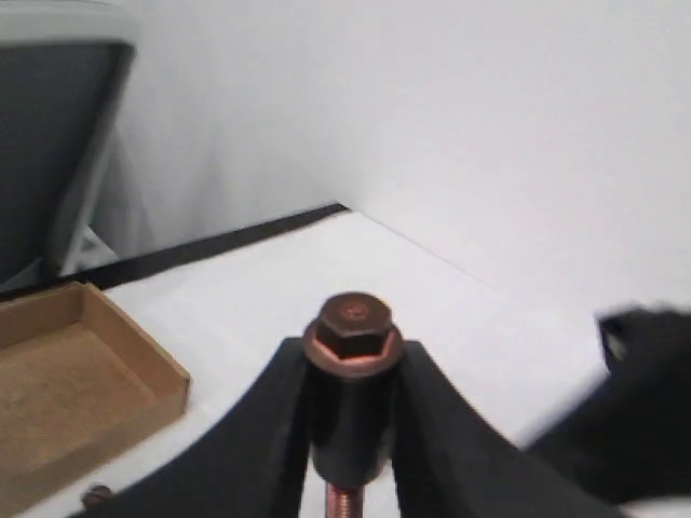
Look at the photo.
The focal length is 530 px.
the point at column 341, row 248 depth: 76.3 centimeters
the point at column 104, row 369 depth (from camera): 45.9 centimeters
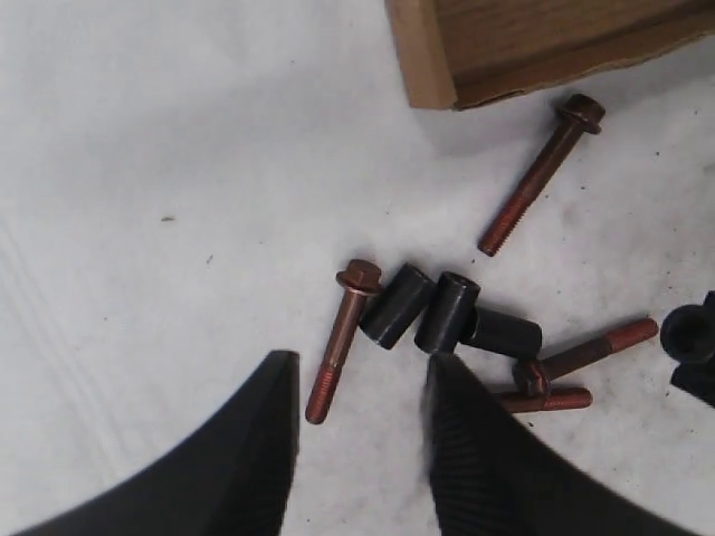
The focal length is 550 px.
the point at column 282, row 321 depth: 23.5 centimeters
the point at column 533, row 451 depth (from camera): 8.0 centimeters
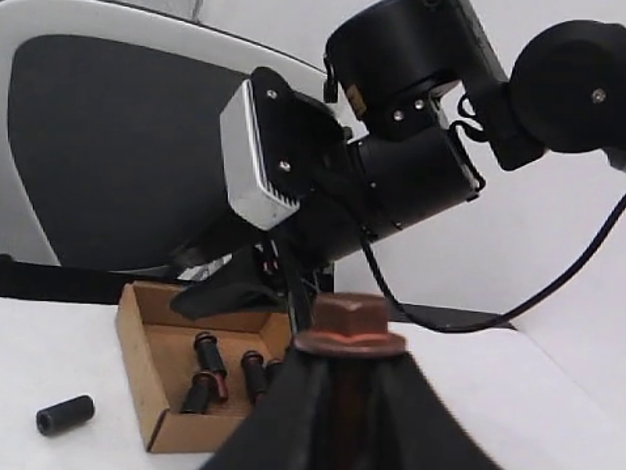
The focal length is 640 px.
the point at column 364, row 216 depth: 33.9 centimeters
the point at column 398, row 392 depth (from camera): 9.7 centimeters
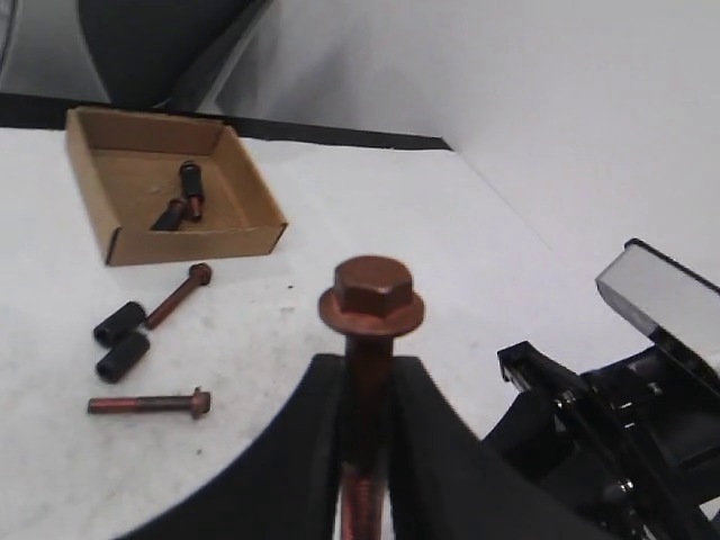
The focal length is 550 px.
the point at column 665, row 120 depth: 68.8 centimeters
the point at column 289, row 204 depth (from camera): 61.2 centimeters
